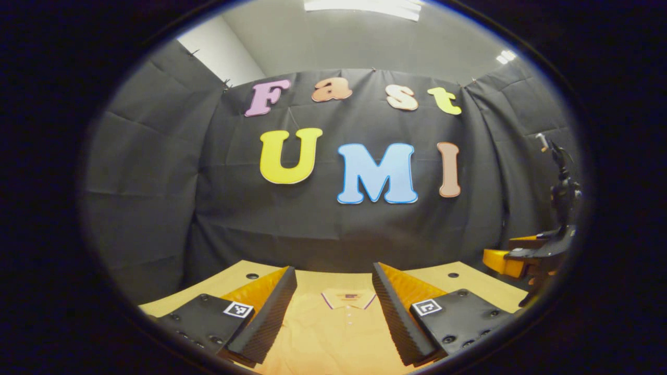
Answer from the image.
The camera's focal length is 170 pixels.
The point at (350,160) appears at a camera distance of 83 centimetres.
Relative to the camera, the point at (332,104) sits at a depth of 89 centimetres.
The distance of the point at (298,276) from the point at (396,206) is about 60 centimetres.
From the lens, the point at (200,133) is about 86 centimetres away.
